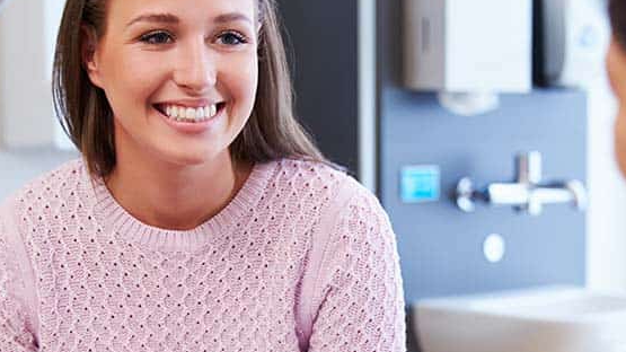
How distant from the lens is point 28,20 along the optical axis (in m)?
2.36

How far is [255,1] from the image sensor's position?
148cm

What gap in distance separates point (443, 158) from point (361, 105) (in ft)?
0.70

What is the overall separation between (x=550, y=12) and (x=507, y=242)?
1.47ft

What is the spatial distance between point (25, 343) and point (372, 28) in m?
1.20

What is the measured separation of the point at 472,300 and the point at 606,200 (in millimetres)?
757

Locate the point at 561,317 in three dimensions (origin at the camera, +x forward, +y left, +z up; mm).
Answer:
(2344, -422, -240)

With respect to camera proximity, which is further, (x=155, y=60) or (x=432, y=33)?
(x=432, y=33)

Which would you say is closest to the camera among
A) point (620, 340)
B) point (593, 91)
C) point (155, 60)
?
point (155, 60)

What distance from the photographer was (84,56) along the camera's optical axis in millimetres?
1502

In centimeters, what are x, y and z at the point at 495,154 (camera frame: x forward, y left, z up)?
(267, -35, 4)

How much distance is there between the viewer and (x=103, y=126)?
153cm

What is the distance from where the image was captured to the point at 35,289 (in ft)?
4.78

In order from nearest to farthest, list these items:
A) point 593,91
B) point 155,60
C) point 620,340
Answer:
point 155,60, point 620,340, point 593,91

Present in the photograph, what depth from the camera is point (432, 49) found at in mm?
2479

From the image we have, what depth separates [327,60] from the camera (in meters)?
2.54

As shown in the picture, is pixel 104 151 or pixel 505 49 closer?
pixel 104 151

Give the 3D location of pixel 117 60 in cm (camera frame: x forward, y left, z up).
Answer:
(142, 19, 11)

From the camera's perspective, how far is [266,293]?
4.72 feet

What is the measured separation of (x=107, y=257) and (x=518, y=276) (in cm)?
142

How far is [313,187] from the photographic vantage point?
148cm

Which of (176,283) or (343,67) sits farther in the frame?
(343,67)

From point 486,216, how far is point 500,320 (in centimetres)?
33
